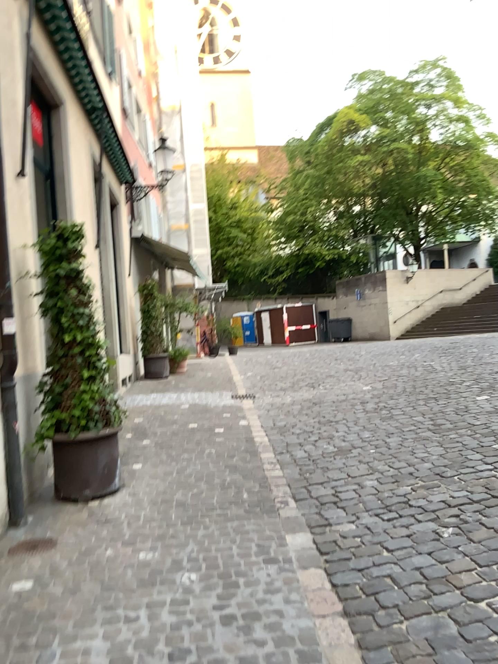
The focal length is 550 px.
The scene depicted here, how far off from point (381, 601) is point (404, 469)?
1.94 m

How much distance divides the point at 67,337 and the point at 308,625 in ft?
9.24

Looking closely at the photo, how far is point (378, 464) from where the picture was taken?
462 cm

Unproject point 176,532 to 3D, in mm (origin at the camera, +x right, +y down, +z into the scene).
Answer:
(-469, 1283, 3510)

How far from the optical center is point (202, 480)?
449 centimetres

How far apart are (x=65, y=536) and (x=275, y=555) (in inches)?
54.3

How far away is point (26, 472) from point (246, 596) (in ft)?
7.88

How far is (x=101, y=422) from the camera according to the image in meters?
4.34

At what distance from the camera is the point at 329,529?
344 cm

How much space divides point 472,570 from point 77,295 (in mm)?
3323

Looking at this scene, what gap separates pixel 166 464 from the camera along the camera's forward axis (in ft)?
16.2

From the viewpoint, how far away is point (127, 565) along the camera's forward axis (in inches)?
121

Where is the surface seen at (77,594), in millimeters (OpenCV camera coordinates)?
(-875, 1341, 2803)

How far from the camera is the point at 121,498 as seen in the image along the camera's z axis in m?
4.16

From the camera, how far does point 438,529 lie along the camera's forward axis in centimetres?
326

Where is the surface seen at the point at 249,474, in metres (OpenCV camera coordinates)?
(-0.01, 1.21, 4.60)

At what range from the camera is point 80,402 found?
4246 mm
